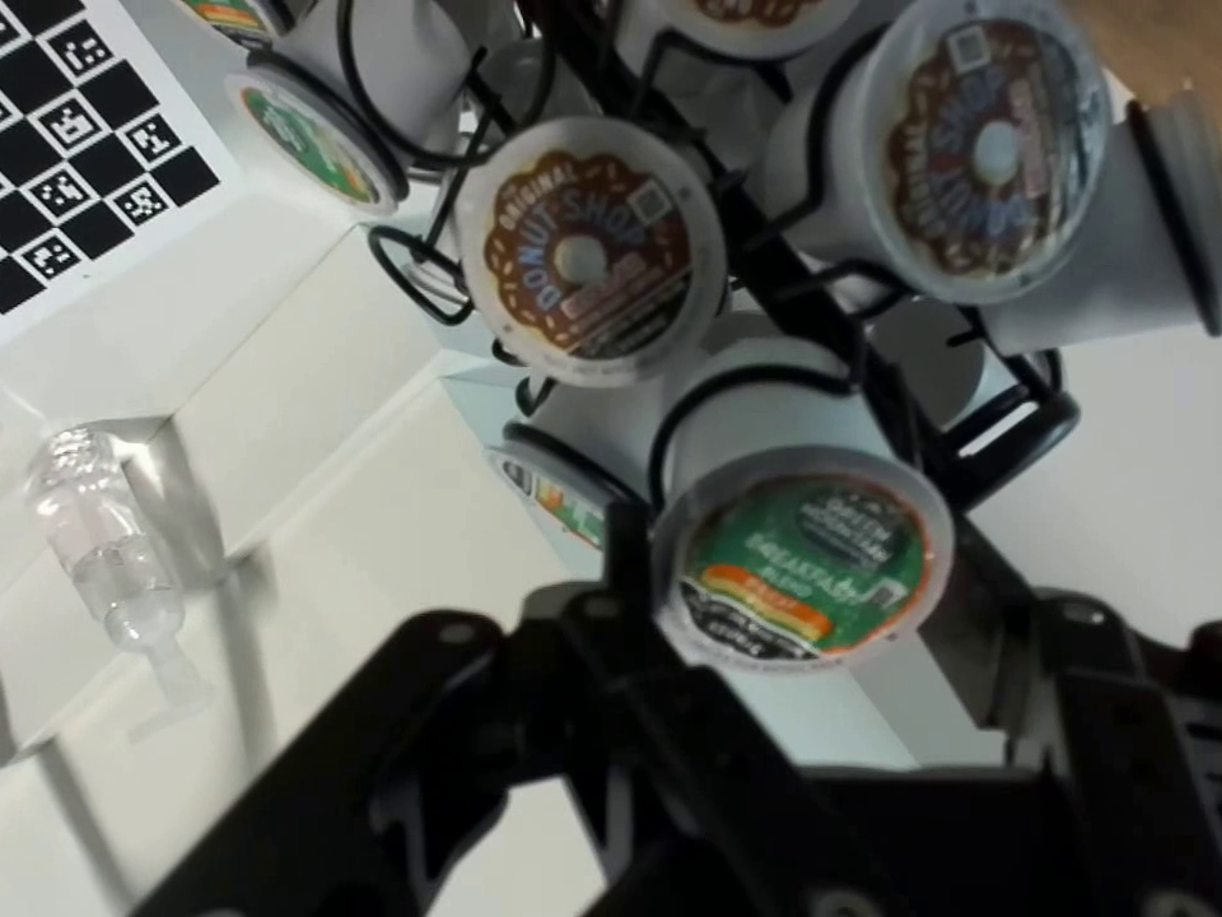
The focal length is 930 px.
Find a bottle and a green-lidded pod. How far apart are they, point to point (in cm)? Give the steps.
Bottle: pixel (107, 561), depth ≈ 55.4 cm
Green-lidded pod: pixel (807, 561), depth ≈ 14.3 cm
Offset in the image plane ≈ 33.1 cm
Depth offset = 55.4 - 14.3 = 41.1 cm
Distance = sqrt(offset in the image plane^2 + depth offset^2) = sqrt(33.1^2 + 41.1^2) = 52.8 cm
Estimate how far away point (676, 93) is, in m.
0.210
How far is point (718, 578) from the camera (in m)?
0.144
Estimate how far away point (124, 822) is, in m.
0.654
